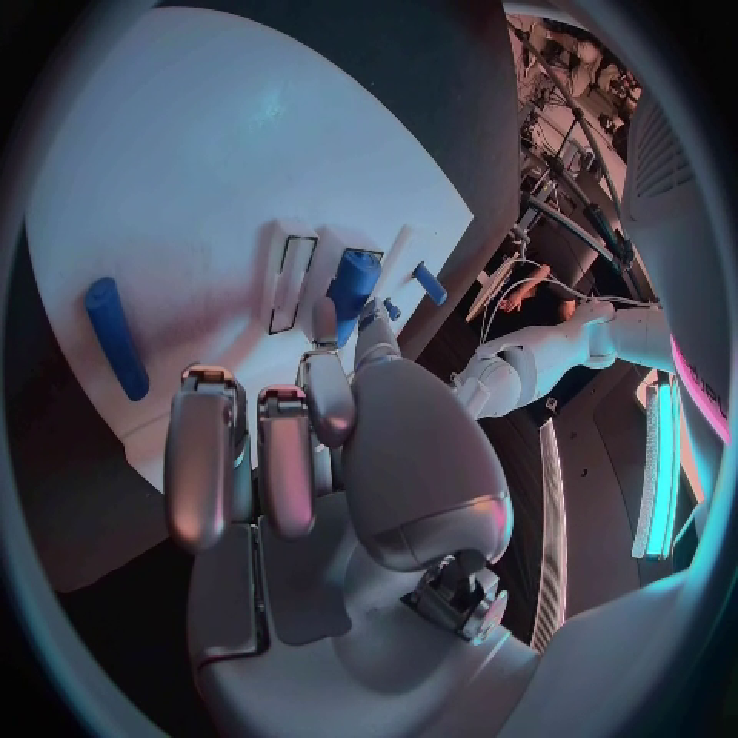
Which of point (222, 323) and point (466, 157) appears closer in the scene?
point (222, 323)

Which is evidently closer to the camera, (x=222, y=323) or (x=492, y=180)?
(x=222, y=323)

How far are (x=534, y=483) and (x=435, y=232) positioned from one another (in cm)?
248.6

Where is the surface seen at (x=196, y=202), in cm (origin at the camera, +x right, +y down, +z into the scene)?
(-6.5, -5.2, 5.5)

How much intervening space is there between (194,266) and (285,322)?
6.3 centimetres

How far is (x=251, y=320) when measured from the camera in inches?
4.64

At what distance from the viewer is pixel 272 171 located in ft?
0.23

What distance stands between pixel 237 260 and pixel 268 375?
0.10 m

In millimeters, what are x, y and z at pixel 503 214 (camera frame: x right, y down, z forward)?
(313, -274, 351)

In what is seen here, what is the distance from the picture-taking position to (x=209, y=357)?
0.356 feet

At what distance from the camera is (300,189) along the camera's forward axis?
0.09 m

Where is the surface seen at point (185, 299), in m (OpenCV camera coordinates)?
(-0.085, -0.026, 0.076)

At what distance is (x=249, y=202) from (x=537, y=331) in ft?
1.48

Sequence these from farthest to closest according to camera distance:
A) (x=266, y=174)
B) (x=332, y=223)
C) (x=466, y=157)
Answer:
(x=466, y=157) > (x=332, y=223) > (x=266, y=174)

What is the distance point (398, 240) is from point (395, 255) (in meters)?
0.01

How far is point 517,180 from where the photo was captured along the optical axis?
0.27m

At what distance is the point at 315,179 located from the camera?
0.285ft

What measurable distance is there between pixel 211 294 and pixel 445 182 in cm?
20.2

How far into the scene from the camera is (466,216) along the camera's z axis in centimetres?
23.5

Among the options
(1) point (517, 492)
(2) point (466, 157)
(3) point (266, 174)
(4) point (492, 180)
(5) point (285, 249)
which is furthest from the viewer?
(1) point (517, 492)

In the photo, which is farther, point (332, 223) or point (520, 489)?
point (520, 489)

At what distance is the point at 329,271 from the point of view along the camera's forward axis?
4.64 inches

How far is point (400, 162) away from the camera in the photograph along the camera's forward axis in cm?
11.2
